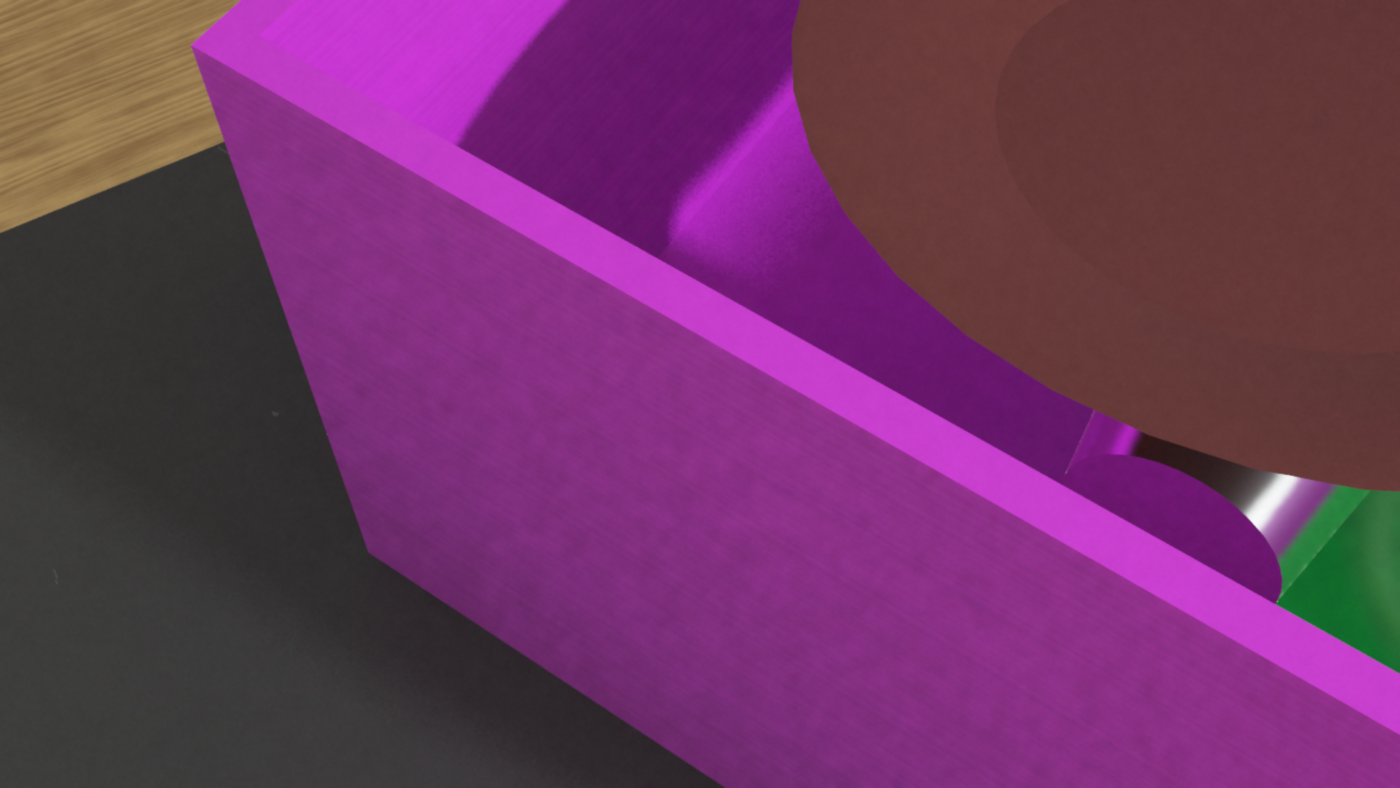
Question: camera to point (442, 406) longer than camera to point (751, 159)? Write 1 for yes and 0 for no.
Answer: 0

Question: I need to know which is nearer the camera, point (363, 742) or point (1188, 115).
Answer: point (1188, 115)

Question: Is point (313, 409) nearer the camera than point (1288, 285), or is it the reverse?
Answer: point (1288, 285)

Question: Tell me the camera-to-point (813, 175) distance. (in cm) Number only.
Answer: 62

